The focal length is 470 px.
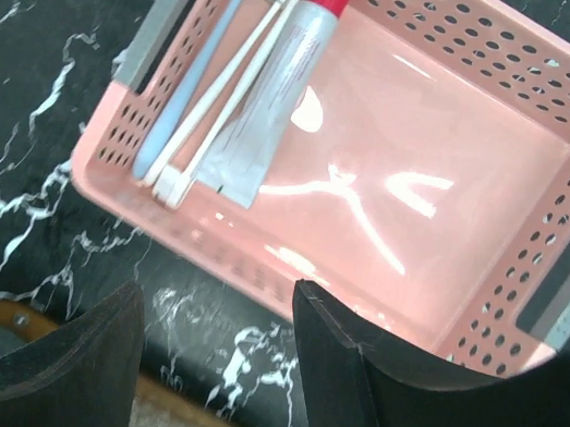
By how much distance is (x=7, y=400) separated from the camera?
51mm

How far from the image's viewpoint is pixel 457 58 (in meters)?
0.34

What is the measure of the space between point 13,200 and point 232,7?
0.708 ft

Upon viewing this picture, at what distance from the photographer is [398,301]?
0.36 metres

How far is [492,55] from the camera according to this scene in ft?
1.03

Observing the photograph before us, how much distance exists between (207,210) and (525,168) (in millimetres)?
232

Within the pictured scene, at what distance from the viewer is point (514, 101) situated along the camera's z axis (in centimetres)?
35.1

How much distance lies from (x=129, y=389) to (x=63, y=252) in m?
0.26

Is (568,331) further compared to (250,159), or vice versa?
(250,159)

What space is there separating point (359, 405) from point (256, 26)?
309 millimetres

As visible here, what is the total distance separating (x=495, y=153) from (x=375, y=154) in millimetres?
85

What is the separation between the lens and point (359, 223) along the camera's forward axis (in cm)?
35.7

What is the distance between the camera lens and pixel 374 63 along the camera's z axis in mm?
350

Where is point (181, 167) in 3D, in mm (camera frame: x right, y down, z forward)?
(-77, -34, 344)

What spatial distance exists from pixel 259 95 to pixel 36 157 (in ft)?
0.57

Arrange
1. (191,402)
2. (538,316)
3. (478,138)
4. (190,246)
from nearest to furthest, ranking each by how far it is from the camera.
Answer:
1. (190,246)
2. (538,316)
3. (191,402)
4. (478,138)

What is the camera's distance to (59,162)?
339 mm

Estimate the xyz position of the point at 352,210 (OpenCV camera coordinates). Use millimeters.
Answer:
(48, -2, 356)

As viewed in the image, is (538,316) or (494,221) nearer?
(538,316)

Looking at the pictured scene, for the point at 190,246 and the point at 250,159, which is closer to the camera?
the point at 190,246

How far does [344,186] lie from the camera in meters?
0.35

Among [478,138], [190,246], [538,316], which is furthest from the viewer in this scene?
[478,138]

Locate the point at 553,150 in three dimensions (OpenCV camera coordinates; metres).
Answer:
(0.190, -0.044, 0.364)
